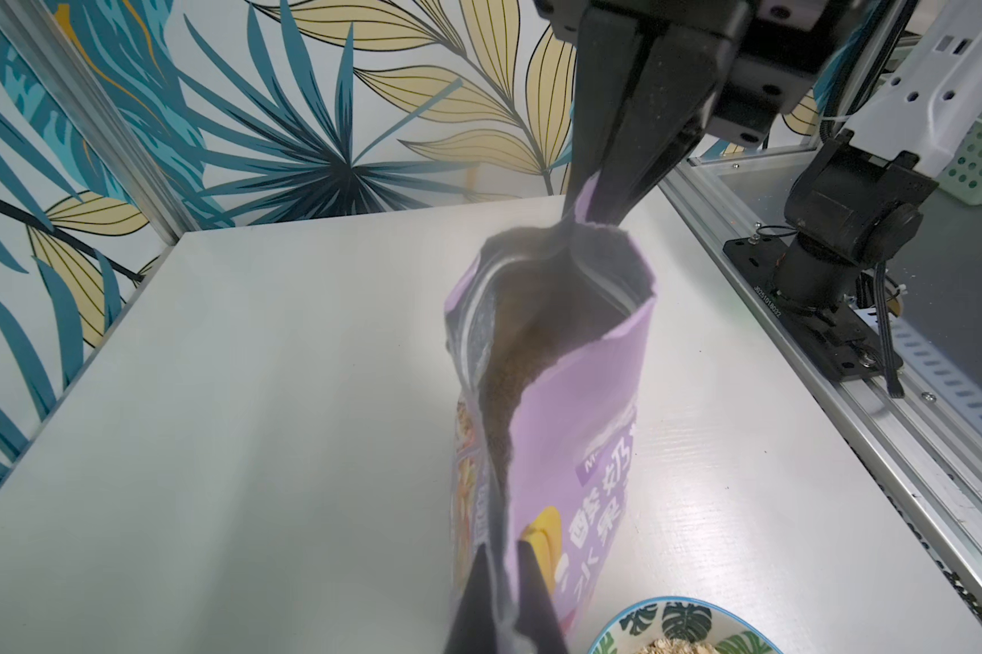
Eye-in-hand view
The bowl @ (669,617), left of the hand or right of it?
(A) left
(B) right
(B)
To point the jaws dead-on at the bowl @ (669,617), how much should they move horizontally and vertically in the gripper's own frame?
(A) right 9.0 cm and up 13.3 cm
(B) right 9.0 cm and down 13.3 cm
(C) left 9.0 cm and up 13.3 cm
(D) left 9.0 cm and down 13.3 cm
(B)
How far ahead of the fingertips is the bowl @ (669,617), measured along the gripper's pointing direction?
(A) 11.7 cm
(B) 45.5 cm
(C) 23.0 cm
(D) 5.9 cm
(D)
